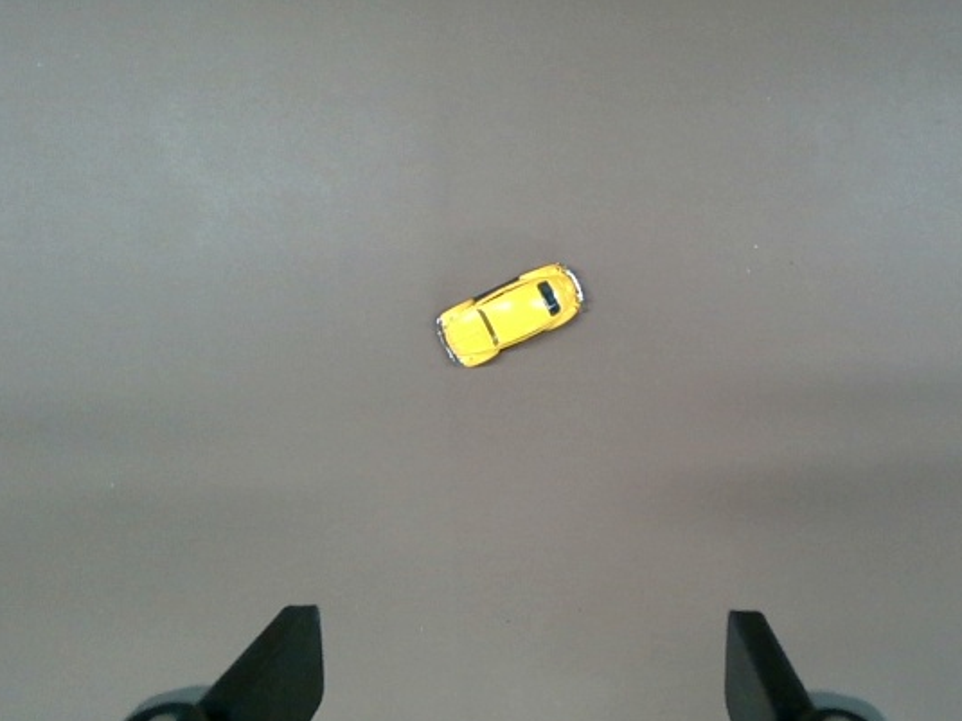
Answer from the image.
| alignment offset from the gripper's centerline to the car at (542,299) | 1.1 cm left, then 7.3 cm up |
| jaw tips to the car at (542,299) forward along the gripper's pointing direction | 35.9 cm |
